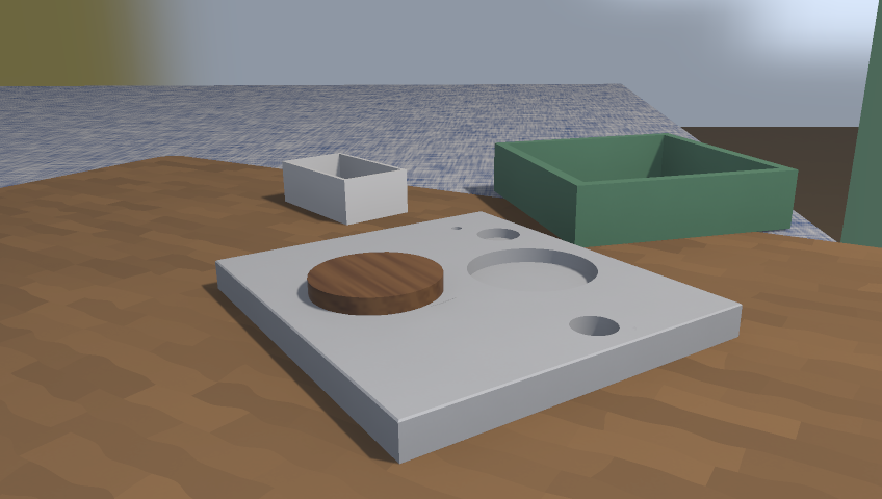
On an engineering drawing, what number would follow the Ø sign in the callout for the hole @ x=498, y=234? Around 1.8 centimeters
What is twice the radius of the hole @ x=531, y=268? Around 4.8 centimeters
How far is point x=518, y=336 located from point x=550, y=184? Around 15.2 centimeters
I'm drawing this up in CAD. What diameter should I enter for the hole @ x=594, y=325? Around 1.5 centimeters
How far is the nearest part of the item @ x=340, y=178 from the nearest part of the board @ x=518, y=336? Around 5.2 centimeters
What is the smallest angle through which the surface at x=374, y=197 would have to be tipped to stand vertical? Around 0°
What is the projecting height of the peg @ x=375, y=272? Around 0.6 centimeters
